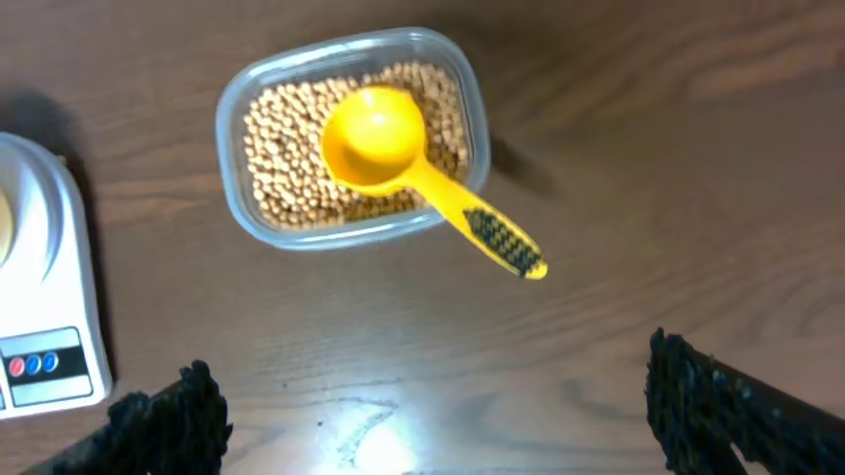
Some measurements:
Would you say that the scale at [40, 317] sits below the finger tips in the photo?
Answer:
No.
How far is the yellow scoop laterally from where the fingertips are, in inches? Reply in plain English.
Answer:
Maybe 0.6 in left.
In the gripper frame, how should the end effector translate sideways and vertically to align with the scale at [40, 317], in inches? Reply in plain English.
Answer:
It's 11.2 in left and 4.6 in down in the gripper's frame.
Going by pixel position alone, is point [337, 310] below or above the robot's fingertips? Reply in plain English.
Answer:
In the photo, point [337, 310] is above the robot's fingertips.
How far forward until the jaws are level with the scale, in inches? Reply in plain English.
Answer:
Something like 7.4 in.
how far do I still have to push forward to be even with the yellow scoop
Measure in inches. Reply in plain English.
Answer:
It's 7.2 in.
